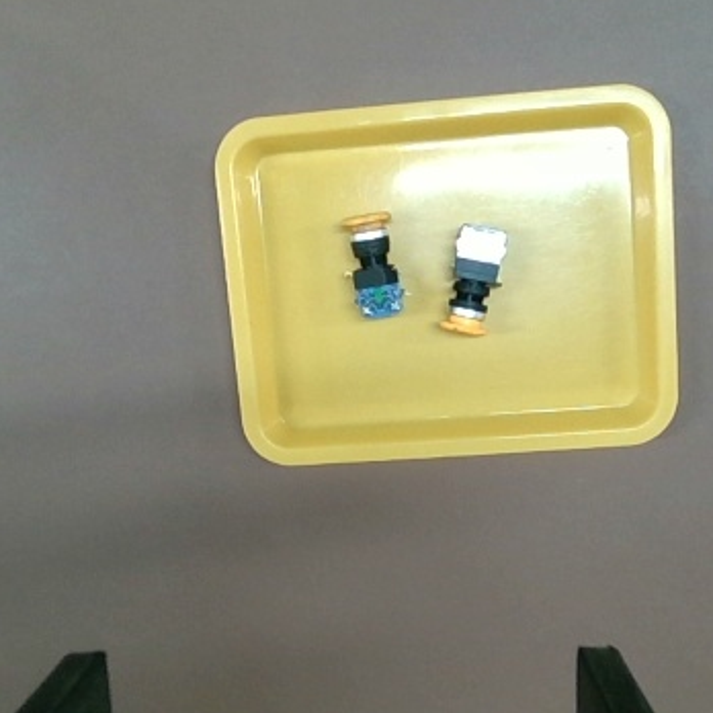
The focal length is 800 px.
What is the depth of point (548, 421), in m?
0.618
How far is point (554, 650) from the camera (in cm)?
65.6
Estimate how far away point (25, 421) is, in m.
0.662
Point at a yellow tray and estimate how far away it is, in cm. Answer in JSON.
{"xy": [556, 373], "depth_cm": 62.2}
